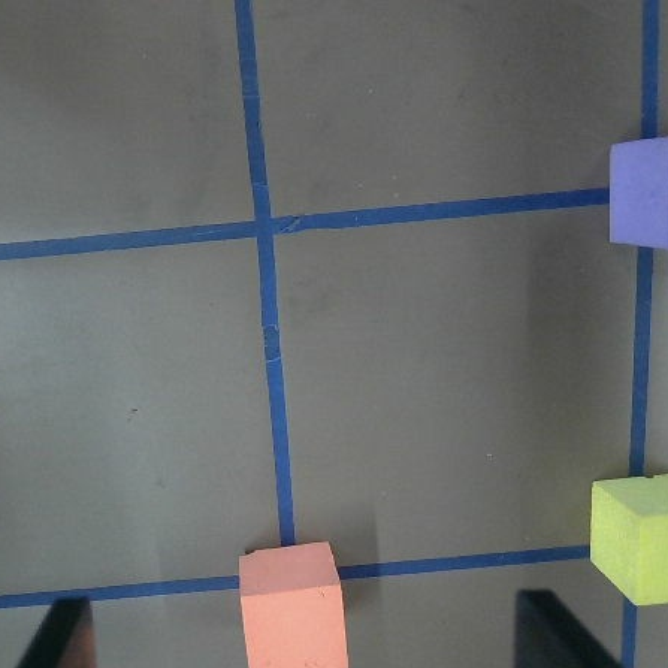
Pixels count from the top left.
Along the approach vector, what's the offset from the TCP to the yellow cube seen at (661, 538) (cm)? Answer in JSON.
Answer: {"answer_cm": 24.6}
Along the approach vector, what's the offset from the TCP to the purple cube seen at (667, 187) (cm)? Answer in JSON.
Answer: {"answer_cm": 22.4}
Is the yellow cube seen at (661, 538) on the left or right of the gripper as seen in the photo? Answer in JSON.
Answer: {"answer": "right"}
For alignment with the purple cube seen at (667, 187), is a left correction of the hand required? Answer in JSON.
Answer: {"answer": false}
